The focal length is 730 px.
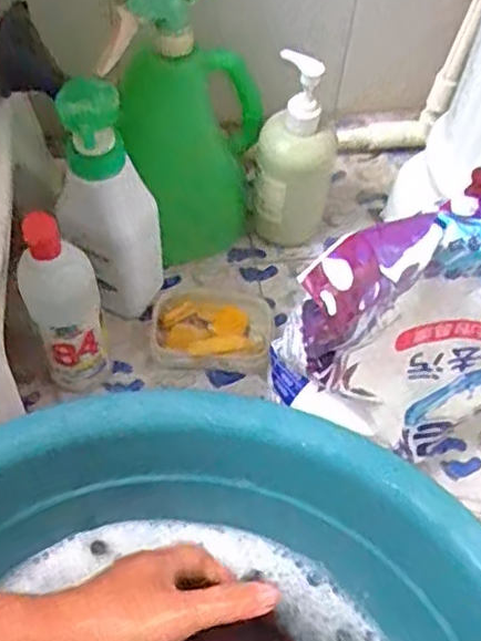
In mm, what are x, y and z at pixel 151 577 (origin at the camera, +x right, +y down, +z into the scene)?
(-49, 143, 389)

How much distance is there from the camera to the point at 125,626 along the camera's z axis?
355mm

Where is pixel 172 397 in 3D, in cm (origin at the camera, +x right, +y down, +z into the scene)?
(-4.5, 5.1, 47.3)

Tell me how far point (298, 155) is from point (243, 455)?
30.9 cm

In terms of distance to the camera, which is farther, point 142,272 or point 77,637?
point 142,272

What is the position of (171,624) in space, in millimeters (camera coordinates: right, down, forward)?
(-36, 160, 367)

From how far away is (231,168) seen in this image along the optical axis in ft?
2.45

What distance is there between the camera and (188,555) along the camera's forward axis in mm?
430

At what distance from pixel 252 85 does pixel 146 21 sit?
0.450ft

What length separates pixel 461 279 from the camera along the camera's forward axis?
18.70 inches

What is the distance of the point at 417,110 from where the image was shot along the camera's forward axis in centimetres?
85.2

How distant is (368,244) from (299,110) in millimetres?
285

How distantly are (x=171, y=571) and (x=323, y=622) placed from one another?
0.18m

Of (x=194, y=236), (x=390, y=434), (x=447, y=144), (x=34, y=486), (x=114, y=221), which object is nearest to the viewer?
(x=34, y=486)

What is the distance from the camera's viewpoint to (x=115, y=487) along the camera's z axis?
0.51 metres

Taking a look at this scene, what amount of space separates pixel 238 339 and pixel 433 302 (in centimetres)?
24.6

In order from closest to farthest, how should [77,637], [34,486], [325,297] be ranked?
[77,637], [325,297], [34,486]

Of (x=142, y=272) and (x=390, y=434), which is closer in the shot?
(x=390, y=434)

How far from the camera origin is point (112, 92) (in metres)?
0.55

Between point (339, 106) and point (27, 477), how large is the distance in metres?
0.56

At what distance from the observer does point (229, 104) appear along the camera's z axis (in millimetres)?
808

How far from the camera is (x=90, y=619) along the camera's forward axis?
0.35 m

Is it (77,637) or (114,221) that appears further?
(114,221)
